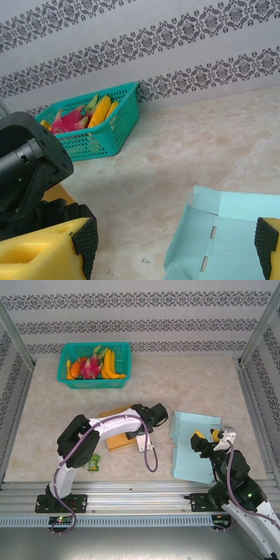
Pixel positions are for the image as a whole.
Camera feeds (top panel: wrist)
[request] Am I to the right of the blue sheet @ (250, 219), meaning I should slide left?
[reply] no
